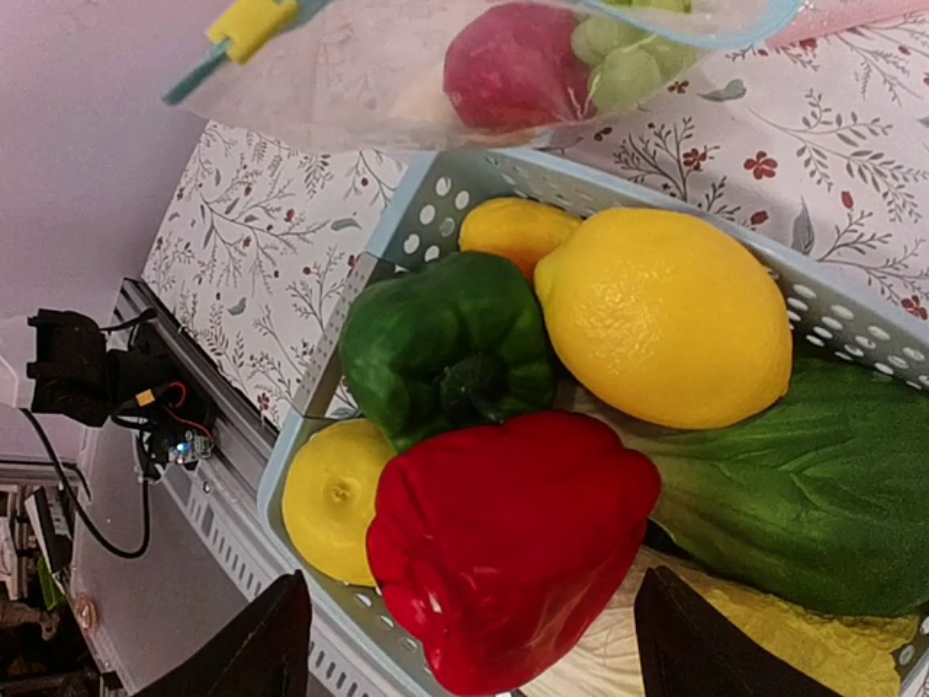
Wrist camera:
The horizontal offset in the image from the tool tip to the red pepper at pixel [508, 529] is 9 mm right.
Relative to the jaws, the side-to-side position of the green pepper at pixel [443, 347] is 8 mm left.
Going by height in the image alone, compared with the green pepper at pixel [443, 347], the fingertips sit lower.
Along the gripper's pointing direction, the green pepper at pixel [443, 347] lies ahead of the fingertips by 69 mm.
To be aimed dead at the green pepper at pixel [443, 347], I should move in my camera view up.
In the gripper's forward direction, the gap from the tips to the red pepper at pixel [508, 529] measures 21 mm.
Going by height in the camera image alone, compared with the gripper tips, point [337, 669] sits lower.
